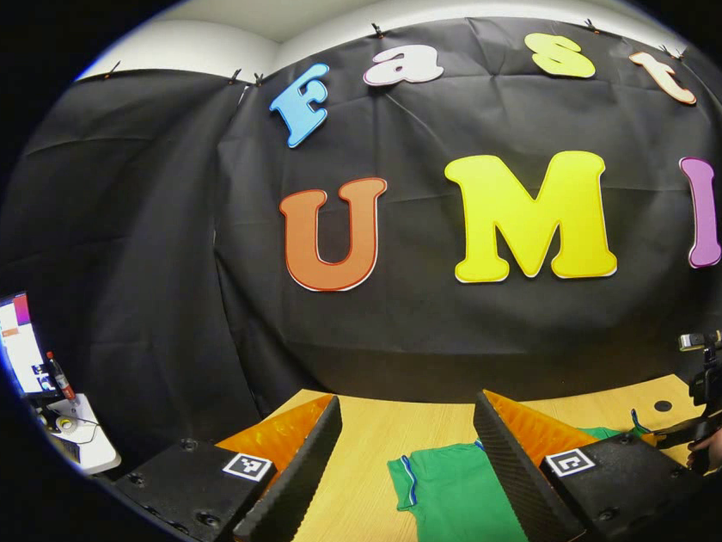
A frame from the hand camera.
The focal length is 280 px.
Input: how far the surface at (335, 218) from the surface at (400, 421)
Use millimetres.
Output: 575
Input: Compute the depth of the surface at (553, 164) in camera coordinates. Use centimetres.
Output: 44.0
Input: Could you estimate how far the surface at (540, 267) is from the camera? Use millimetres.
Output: 461
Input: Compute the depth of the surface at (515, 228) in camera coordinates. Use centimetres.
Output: 48.5
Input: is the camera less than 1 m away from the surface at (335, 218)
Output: Yep.
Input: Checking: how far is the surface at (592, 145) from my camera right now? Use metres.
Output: 0.391
